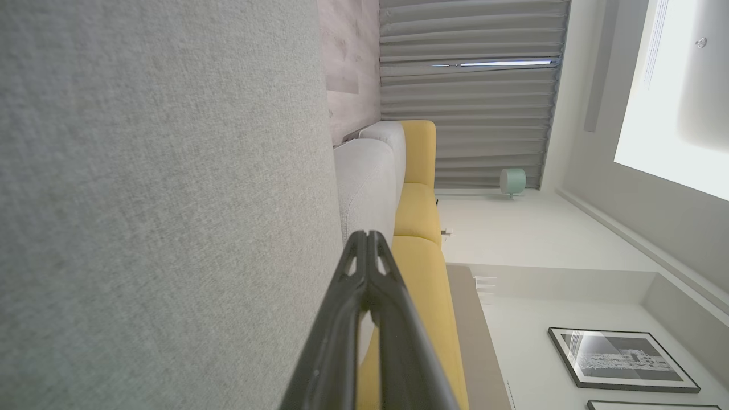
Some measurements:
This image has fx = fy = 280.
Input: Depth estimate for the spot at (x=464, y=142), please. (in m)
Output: That's 3.46 metres.
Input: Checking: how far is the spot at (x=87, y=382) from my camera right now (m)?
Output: It's roughly 0.10 metres from the lens.
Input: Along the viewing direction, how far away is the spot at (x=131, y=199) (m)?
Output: I'd say 0.11 metres.
